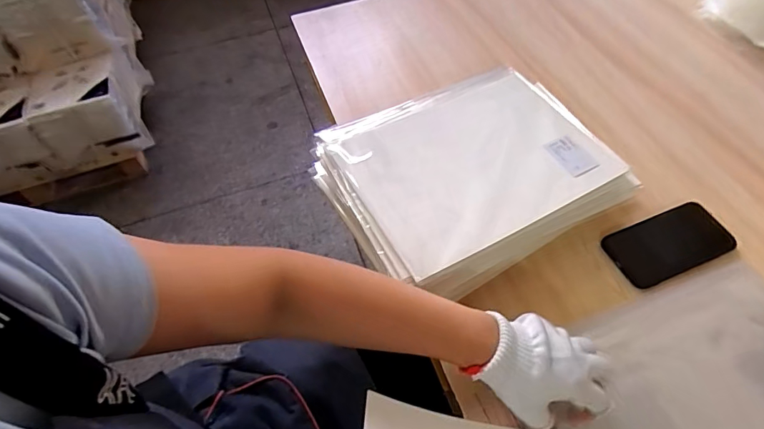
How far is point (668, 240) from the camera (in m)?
0.567
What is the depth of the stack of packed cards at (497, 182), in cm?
57.7
